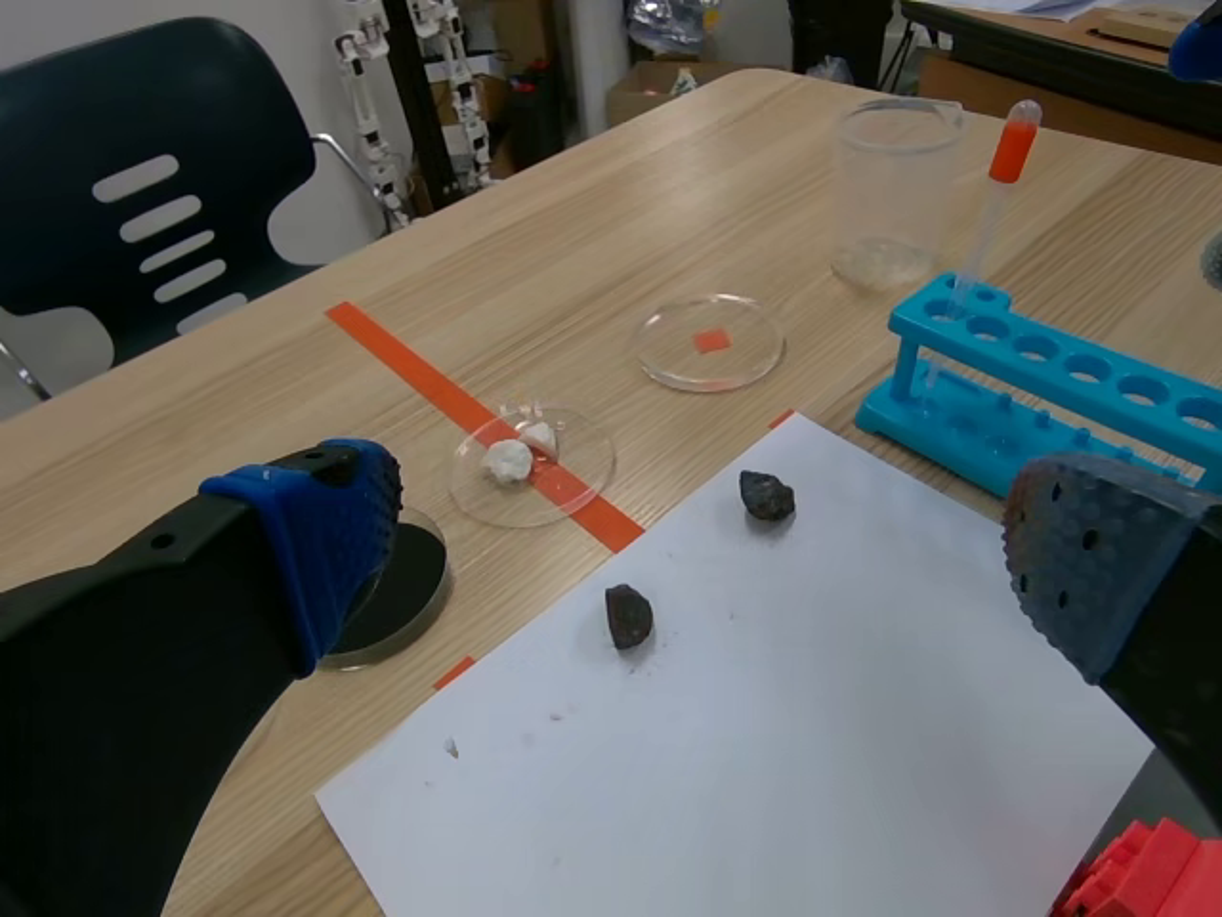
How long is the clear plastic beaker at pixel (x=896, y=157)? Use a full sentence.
The estimate for the length of the clear plastic beaker at pixel (x=896, y=157) is 0.116 m.
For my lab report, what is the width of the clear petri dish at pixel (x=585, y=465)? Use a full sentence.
To grasp the clear petri dish at pixel (x=585, y=465), the gripper must open about 0.090 m.
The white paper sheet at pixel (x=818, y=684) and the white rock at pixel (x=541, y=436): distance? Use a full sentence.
The white paper sheet at pixel (x=818, y=684) and the white rock at pixel (x=541, y=436) sit about 0.192 m from each other.
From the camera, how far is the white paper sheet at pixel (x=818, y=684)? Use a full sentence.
From the look of it, the white paper sheet at pixel (x=818, y=684) is 0.302 m from the camera.
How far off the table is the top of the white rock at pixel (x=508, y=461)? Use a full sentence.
The top of the white rock at pixel (x=508, y=461) is 0.015 m above the table.
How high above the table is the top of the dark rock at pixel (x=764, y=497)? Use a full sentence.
The top of the dark rock at pixel (x=764, y=497) is 0.019 m above the table.
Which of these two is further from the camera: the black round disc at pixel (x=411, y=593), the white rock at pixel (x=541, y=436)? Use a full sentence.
Of the black round disc at pixel (x=411, y=593) and the white rock at pixel (x=541, y=436), the one sitting further away is the white rock.
